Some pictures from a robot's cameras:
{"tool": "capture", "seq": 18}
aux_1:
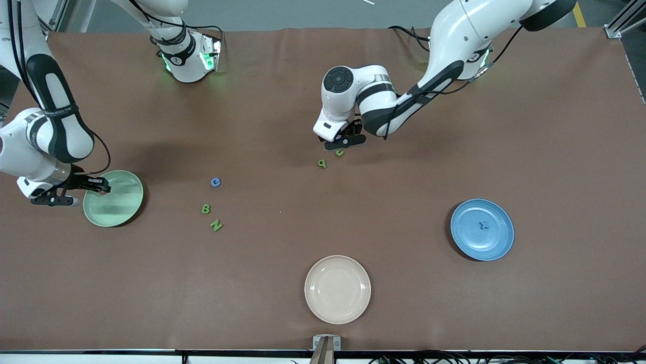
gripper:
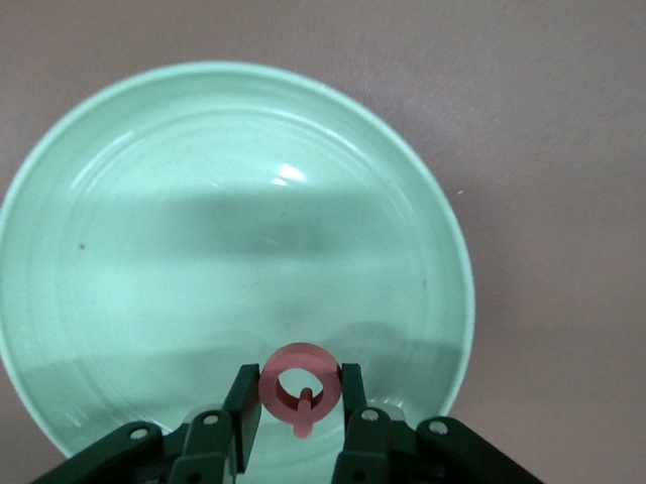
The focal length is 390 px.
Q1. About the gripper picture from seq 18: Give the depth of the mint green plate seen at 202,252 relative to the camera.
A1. 17.7 cm.

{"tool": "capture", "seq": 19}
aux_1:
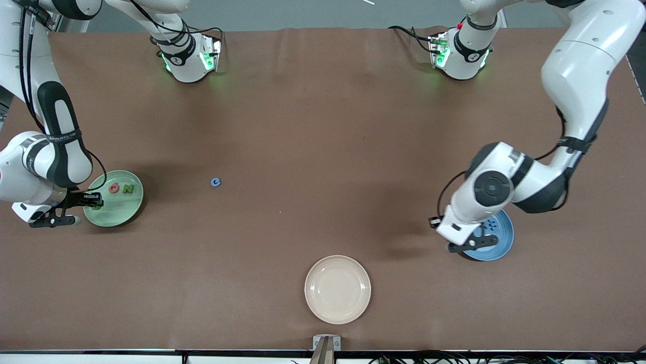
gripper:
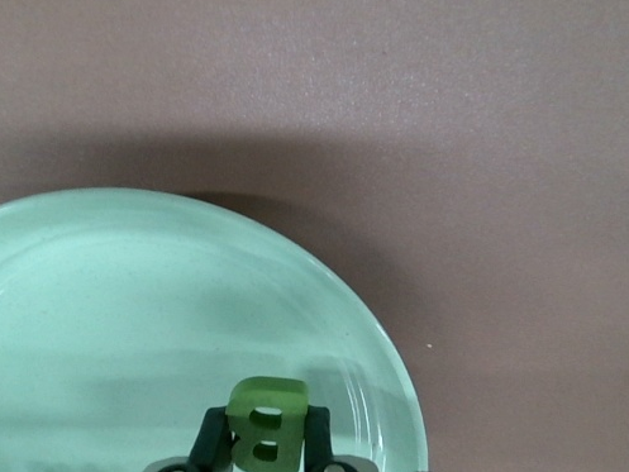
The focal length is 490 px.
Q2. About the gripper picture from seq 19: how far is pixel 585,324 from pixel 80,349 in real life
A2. 18.4 cm.

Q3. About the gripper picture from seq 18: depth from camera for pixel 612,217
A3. 16.9 cm.

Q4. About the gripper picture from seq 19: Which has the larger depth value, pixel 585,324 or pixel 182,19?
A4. Pixel 585,324.

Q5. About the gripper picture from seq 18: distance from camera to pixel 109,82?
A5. 16.7 cm.

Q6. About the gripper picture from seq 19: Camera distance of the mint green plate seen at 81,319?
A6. 17.0 cm.

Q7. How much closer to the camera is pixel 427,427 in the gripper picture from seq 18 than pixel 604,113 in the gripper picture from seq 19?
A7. 5.7 cm.

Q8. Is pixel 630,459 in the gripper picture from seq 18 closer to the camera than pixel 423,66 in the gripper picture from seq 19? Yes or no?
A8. No.

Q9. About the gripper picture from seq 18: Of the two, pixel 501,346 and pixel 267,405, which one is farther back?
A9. Pixel 501,346.

